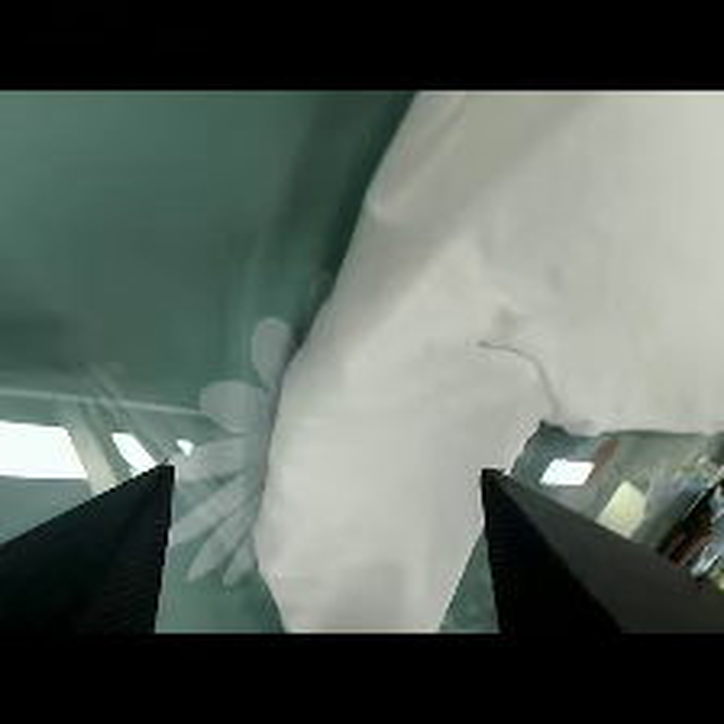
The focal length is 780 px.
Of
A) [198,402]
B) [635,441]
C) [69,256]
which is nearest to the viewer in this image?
[69,256]

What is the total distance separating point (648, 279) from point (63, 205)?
12.20 inches

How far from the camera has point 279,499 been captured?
25.6 cm

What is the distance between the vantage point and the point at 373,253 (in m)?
0.222

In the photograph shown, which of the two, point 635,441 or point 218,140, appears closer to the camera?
point 218,140

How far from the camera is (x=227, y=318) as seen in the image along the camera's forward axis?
196mm

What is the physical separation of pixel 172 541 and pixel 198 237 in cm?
9.7

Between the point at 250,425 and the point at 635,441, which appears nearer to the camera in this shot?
the point at 250,425

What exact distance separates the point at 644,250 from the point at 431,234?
0.168 m

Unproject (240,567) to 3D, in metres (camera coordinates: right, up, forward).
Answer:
(-0.033, -0.065, 0.262)

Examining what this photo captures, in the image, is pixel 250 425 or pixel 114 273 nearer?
pixel 114 273

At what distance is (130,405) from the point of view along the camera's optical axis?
0.188 meters

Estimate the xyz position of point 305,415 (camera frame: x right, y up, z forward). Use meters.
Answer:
(-0.010, -0.012, 0.239)

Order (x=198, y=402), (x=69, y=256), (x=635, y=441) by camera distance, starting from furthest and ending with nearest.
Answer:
(x=635, y=441) → (x=198, y=402) → (x=69, y=256)

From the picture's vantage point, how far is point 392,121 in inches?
7.84

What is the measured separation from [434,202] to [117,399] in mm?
109

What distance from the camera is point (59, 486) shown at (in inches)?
7.33

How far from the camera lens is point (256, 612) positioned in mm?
287

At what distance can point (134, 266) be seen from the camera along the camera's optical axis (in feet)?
0.550

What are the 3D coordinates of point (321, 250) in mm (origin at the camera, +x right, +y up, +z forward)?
(-4, 33, 206)

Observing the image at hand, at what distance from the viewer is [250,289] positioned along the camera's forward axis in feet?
0.641

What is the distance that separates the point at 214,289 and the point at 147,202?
1.26 inches

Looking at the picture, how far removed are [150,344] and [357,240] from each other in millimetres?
66
